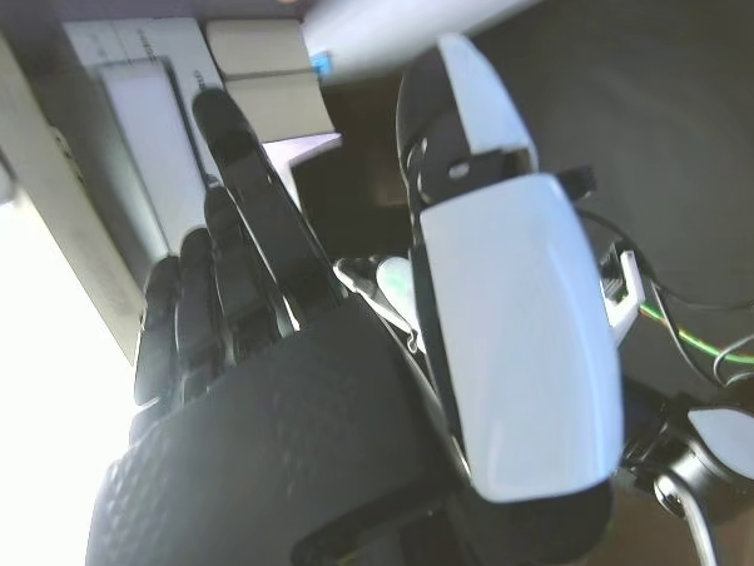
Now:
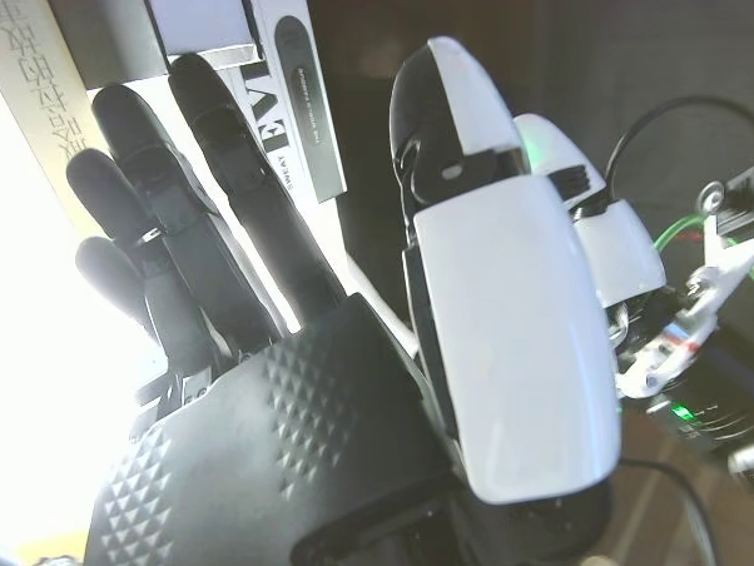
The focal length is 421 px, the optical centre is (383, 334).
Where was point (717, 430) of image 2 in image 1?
[627, 462]
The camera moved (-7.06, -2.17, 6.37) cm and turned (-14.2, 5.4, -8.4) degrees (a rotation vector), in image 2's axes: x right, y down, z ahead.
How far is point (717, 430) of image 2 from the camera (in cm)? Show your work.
Same point in image 1: (627, 462)
Lens distortion: too large to triangulate
Depth by eye ≈ 24.0 cm
